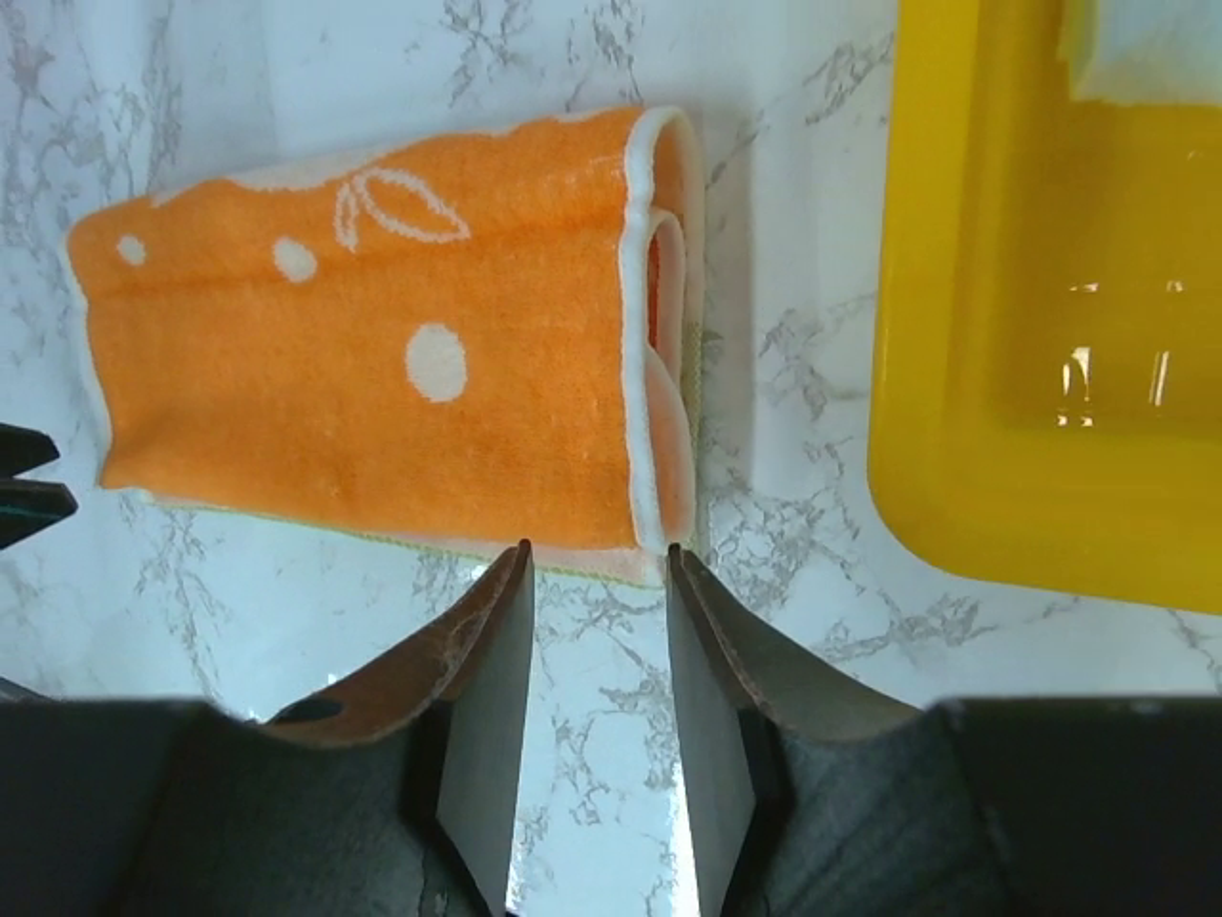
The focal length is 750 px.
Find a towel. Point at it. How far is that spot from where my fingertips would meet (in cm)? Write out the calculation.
Where the fingertips would meet: at (598, 565), depth ≈ 14.9 cm
Towel: at (426, 342), depth ≈ 22.6 cm
Forward = object depth - fingertip depth = 22.6 - 14.9 = 7.7 cm
Right of the fingertips ≈ -5.3 cm
Down from the fingertips ≈ -5.6 cm
Distance = √(forward² + right² + down²) = √(7.7² + (-5.3)² + (-5.6)²) = 10.9 cm
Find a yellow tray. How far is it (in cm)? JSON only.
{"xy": [1045, 421], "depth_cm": 16.8}
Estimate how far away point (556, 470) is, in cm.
20.4
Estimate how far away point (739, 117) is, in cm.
18.8
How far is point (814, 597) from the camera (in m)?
0.21
